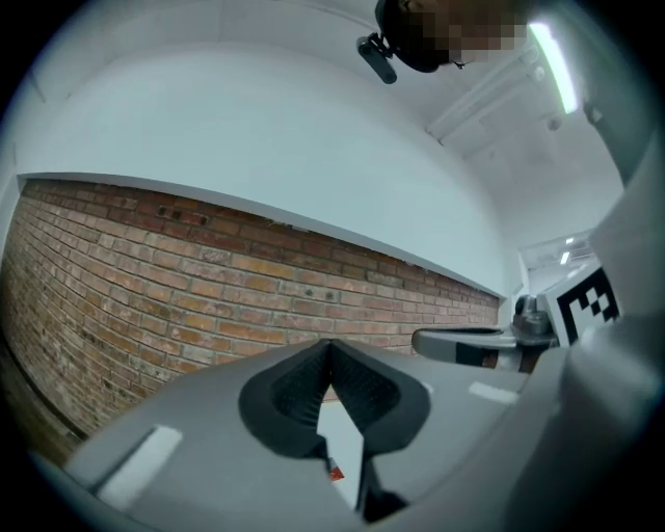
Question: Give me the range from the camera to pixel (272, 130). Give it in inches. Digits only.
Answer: 18.5

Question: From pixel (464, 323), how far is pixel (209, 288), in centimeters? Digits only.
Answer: 166.4

